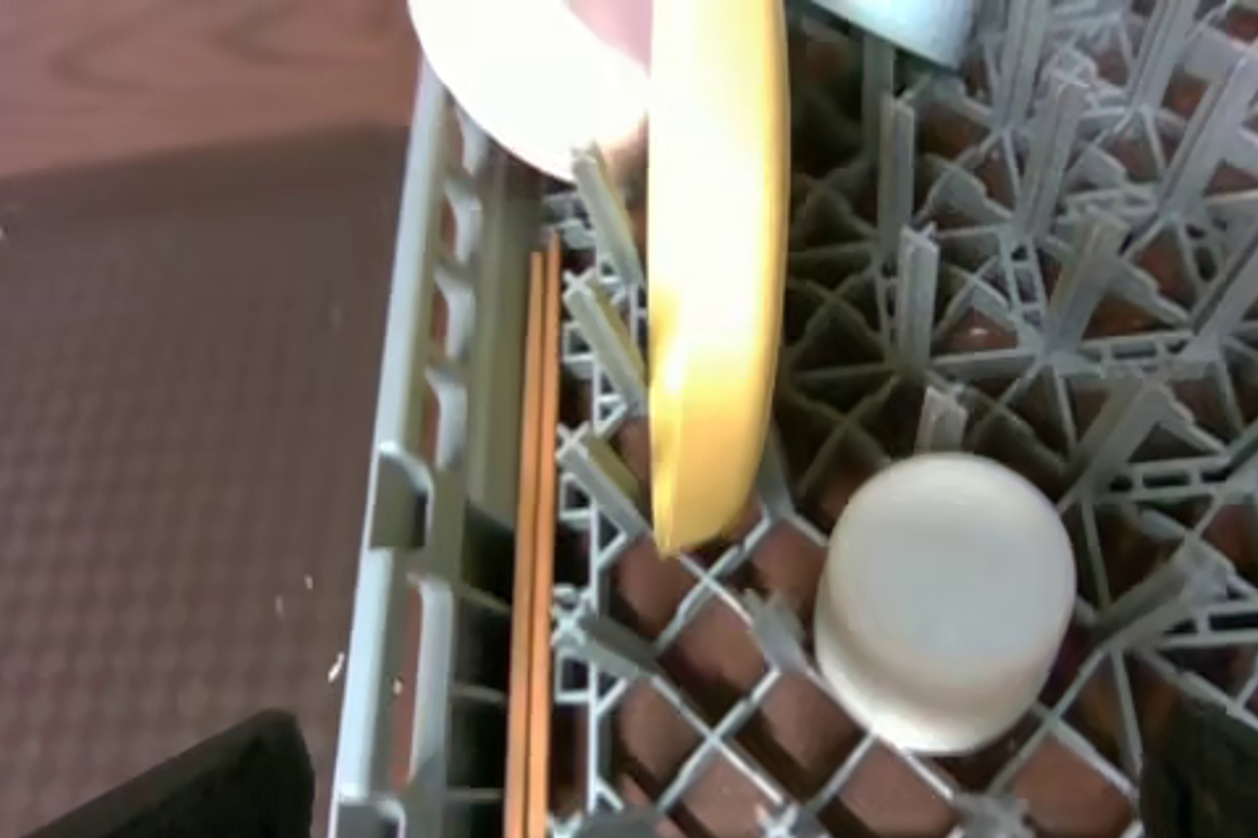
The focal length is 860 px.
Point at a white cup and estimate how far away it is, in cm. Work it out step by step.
Location: (949, 602)
Opposite edges: (826, 565), (1060, 643)
Size in the image = √((1060 − 826)² + (643 − 565)²) = 247 px
True size ≈ 5.7 cm
Distance from the camera = focal length × true size ÷ size in the image = 860 × 5.7 ÷ 247 = 19.8 cm
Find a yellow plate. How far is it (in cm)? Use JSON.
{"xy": [715, 264], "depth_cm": 17.7}
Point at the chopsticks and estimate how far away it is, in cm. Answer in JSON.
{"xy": [529, 579], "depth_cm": 30.7}
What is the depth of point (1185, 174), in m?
0.304
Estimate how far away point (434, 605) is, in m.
0.268
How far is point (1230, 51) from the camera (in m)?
0.335
